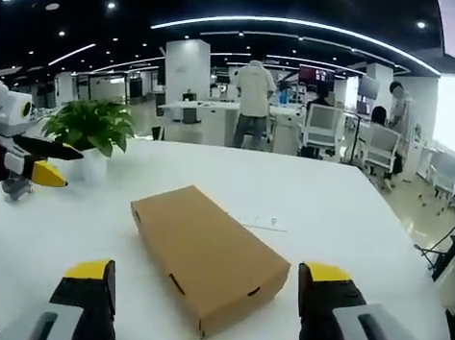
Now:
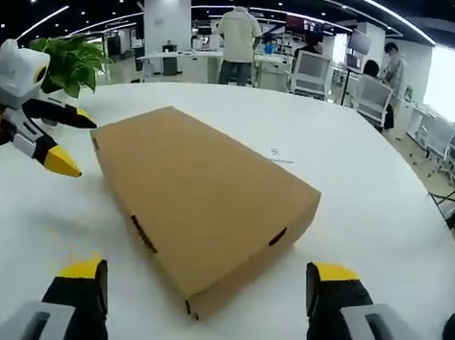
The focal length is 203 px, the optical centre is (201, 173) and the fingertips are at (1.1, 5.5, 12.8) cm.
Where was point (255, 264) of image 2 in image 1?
[243, 307]
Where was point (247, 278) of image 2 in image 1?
[239, 316]
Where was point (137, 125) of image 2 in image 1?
[166, 200]
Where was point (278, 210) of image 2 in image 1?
[259, 271]
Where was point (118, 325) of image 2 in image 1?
[135, 336]
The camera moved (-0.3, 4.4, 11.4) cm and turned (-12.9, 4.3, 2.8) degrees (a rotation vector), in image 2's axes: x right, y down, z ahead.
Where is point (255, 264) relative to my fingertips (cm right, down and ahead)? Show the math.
Match in image 1: (243, 307)
Lens distortion: too large to triangulate
Depth ~ 13.6 cm
Right of the camera ~ 4.0 cm
Down from the camera ~ 6.8 cm
Offset = (right, down, depth) - fingertips = (4.0, 6.8, 13.6) - (1.1, 5.5, 12.8) = (2.9, 1.3, 0.8) cm
Between the fingers? maybe
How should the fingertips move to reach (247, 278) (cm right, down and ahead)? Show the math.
Match in image 1: (239, 316)
Lens distortion: too large to triangulate
Depth ~ 14.5 cm
Right of the camera ~ 3.7 cm
Down from the camera ~ 8.5 cm
Offset = (right, down, depth) - fingertips = (3.7, 8.5, 14.5) - (1.1, 5.5, 12.8) = (2.6, 3.0, 1.7) cm
Between the fingers? no
